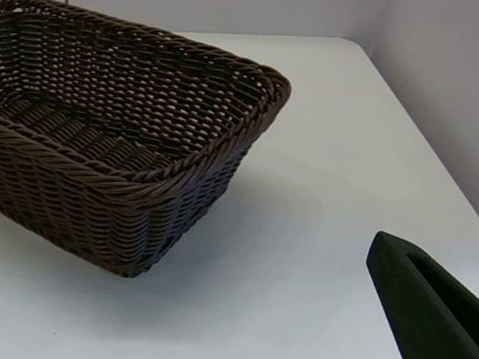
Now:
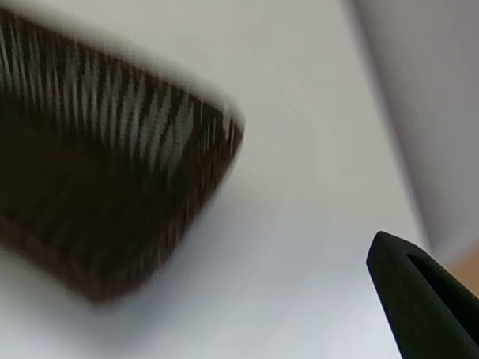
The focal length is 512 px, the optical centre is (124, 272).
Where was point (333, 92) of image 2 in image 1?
[375, 117]
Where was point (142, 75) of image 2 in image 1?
[181, 44]
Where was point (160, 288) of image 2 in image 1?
[192, 259]
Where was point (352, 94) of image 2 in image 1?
[395, 120]
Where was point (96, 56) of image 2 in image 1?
[136, 33]
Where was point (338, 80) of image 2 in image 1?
[379, 110]
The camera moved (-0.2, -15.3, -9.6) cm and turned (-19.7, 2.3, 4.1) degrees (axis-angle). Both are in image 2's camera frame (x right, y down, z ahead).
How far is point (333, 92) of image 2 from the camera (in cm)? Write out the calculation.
Match in image 1: (375, 117)
Lens distortion: small
With the camera's turn undone = (375, 117) rotated by (19.7, -2.3, -4.1) degrees = (375, -123)
Shift in y = -123 - 92 = -215 px
Pixels from centre = -123 - 272 = -395 px
Depth = (focal length * move down - pixels from centre * move ahead) / shift = (512 * (-15.3) - (-395) * (-9.6)) / (-215) = (-7833.6 - 3792) / (-215) = -11625.6 / (-215) = 54.1 cm
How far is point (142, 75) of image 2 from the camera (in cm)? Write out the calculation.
Match in image 1: (181, 44)
Lens distortion: small
With the camera's turn undone = (181, 44) rotated by (19.7, -2.3, -4.1) degrees = (144, -220)
Shift in y = -220 - 75 = -295 px
Pixels from centre = -220 - 272 = -492 px
Depth = (focal length * move down - pixels from centre * move ahead) / shift = (512 * (-15.3) - (-492) * (-9.6)) / (-295) = (-7833.6 - 4723.2) / (-295) = -12556.8 / (-295) = 42.6 cm
